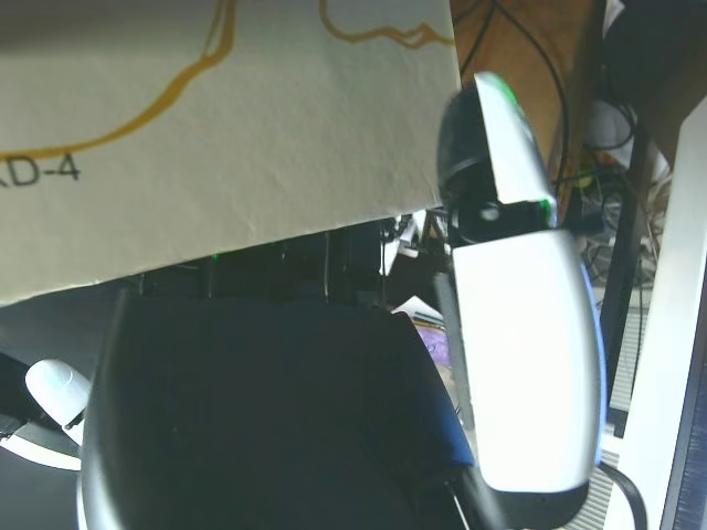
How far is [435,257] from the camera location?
2.252 ft

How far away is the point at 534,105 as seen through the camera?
450mm

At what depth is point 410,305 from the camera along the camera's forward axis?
0.771m

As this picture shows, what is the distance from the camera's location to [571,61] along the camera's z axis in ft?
1.468

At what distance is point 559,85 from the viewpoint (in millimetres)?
446

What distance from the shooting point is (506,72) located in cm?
47.7

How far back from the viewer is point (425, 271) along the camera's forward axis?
713 millimetres
